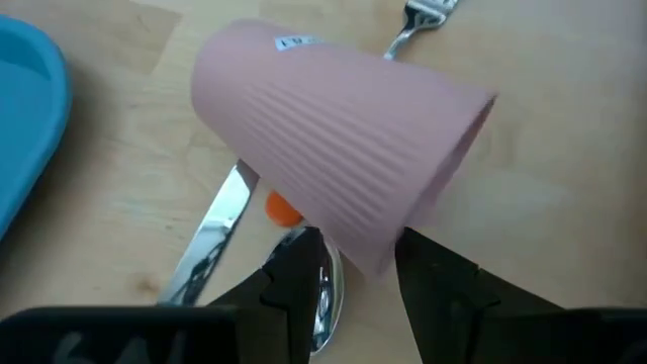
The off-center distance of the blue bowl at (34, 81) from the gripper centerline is 202 mm to the left.
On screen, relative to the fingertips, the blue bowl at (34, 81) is higher.
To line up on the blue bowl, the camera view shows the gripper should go up.
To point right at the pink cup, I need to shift 3 mm to the left and 37 mm up.
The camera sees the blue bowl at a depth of 213 mm.
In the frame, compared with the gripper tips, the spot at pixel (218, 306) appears lower.
